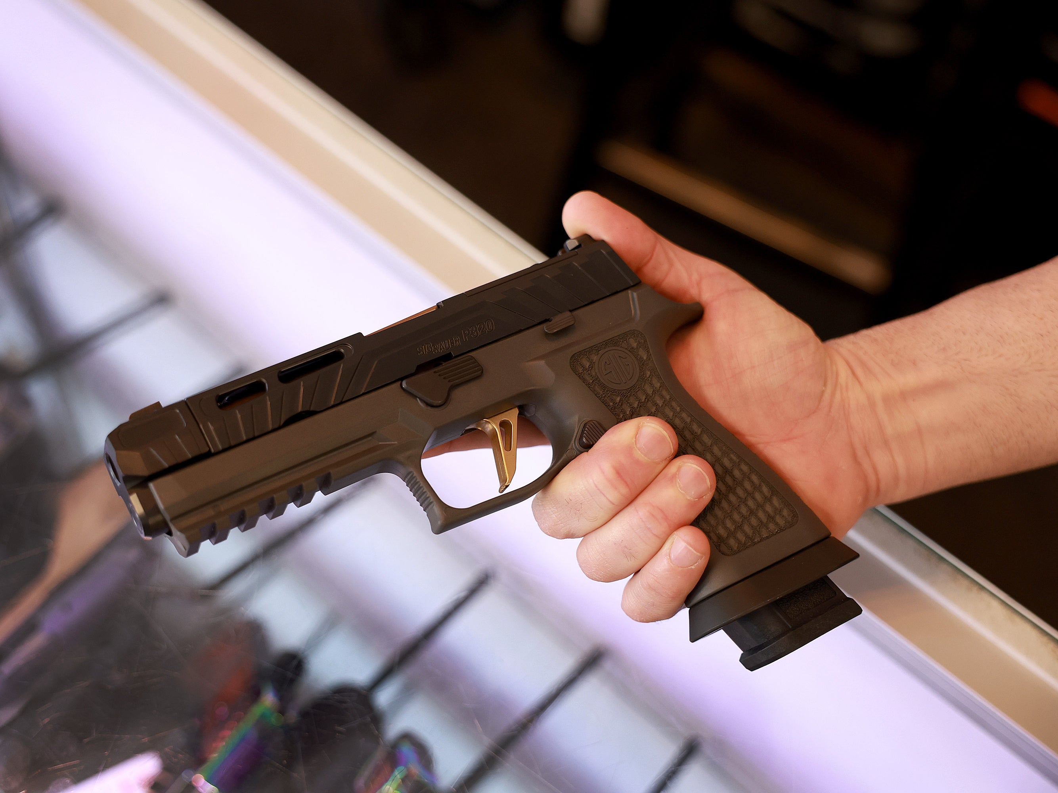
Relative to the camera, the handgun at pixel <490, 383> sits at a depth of 370 millimetres.
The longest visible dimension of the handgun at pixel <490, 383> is 248 millimetres.
